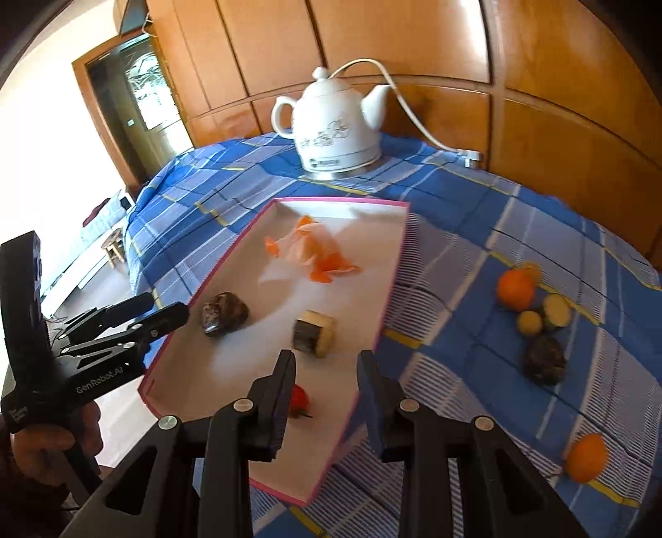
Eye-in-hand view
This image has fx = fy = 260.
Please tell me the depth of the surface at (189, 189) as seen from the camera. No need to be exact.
The surface at (189, 189) sits about 23 inches away.
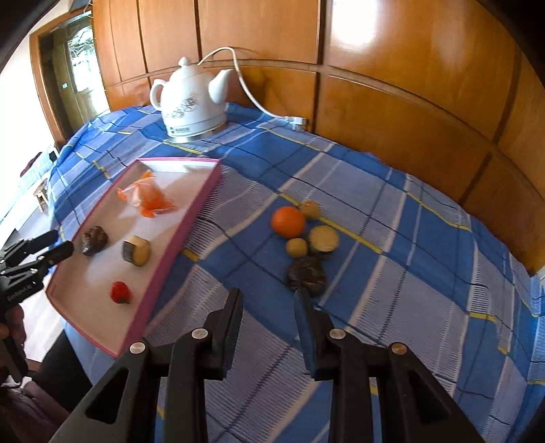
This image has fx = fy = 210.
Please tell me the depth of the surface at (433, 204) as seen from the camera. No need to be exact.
The surface at (433, 204) sits about 12 inches away.
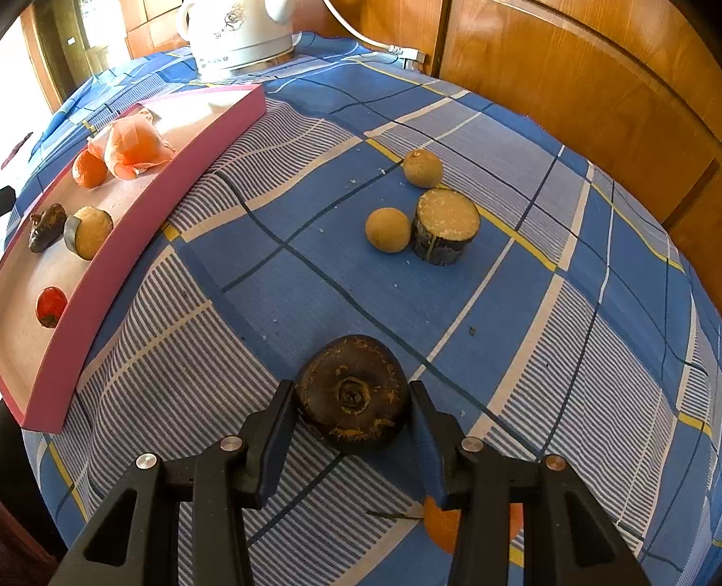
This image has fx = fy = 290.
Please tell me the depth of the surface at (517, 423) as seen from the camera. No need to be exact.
The surface at (517, 423) sits about 5 inches away.
